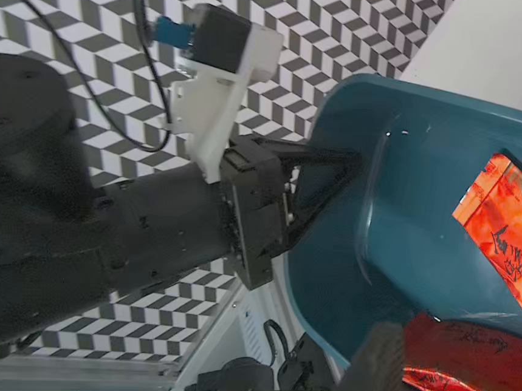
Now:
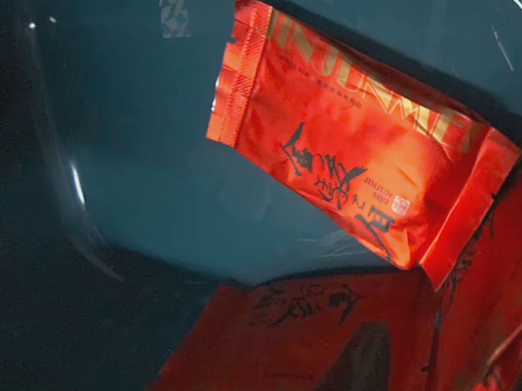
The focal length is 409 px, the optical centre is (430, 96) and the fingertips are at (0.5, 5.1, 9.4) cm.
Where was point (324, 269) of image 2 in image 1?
[488, 325]
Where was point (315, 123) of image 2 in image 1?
[514, 227]
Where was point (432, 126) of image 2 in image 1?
out of view
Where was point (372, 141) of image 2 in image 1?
out of view
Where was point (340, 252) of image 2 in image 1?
[502, 313]
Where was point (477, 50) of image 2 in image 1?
out of view
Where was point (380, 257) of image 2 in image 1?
out of view
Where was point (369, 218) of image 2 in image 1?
out of view
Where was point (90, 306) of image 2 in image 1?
[344, 293]
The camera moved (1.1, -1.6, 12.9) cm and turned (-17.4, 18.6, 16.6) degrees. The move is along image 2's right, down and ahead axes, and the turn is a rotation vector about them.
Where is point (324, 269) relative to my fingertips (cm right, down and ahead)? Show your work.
Match in image 1: (488, 325)
Lens distortion: small, but non-square pixels can throw off triangulation
Estimated depth ≈ 16.0 cm
Right of the camera ≈ -4.2 cm
Down from the camera ≈ 6.4 cm
From the fingertips = (right, down, depth) − fingertips = (-4.2, 6.4, 16.0) − (0.5, 5.1, 9.4) = (-4.7, 1.3, 6.6) cm
Would the fingertips close on that exact spot? no
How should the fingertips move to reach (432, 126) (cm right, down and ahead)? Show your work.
Match in image 1: out of view, so can't triangulate
Estimated depth ≈ 12.6 cm
Right of the camera = (x − centre x) × depth ÷ focal length = (432 − 430) × 12.6 ÷ 409 = 0.1 cm
Down from the camera = (y − centre y) × depth ÷ focal length = (126 − 96) × 12.6 ÷ 409 = 0.9 cm
From the fingertips = (right, down, depth) − fingertips = (0.1, 0.9, 12.6) − (0.5, 5.1, 9.4) = (-0.4, -4.2, 3.2) cm
Would the fingertips close on that exact spot? no
